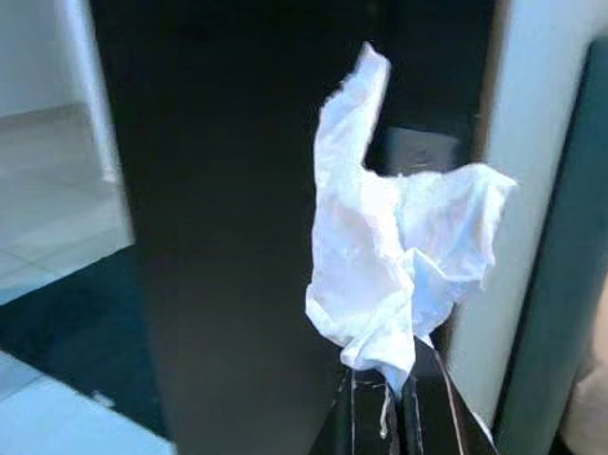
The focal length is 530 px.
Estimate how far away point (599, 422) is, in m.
0.771
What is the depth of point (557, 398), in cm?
76.7
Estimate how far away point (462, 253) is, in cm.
10.6
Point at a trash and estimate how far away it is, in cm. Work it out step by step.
Position in the image: (402, 245)
Edges: (315, 171), (467, 290)
Apparent size = √((467 − 315)² + (290 − 171)²) = 193 px
Real size ≈ 3.9 cm
Distance = focal length × real size ÷ apparent size = 530 × 3.9 ÷ 193 = 10.7 cm
